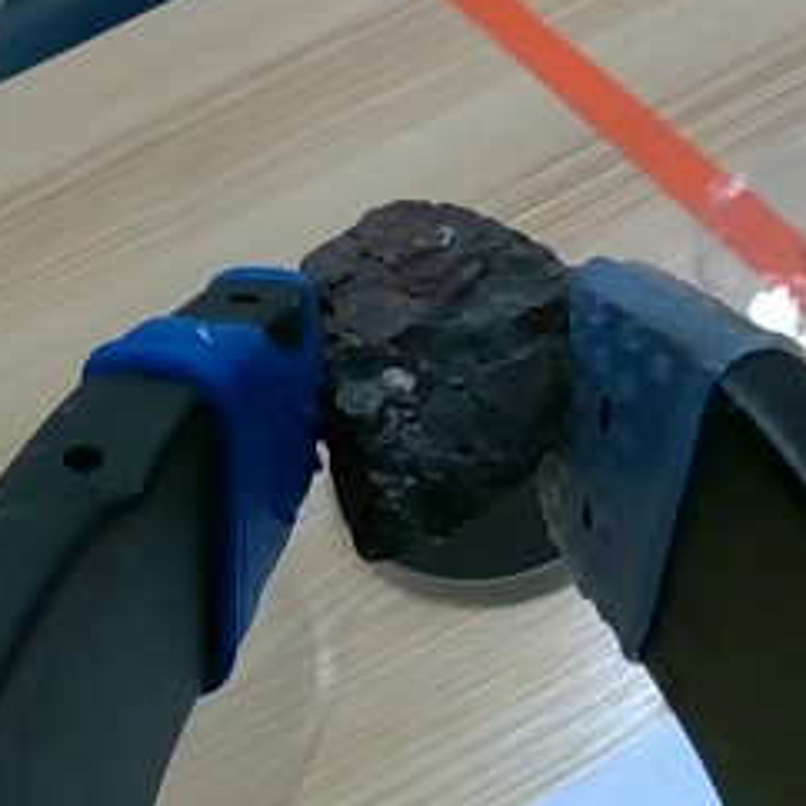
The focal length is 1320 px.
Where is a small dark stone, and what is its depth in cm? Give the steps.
Position in the image: (441, 304)
Endpoints: (321, 388), (569, 360)
Apparent size = √((569 - 321)² + (388 - 360)²) = 250 px
Real size ≈ 2.7 cm
Distance from the camera = focal length · real size / apparent size = 1320 · 2.7 / 250 = 14.3 cm
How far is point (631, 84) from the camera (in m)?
0.460
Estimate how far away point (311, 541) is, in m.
0.363
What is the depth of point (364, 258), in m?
0.155
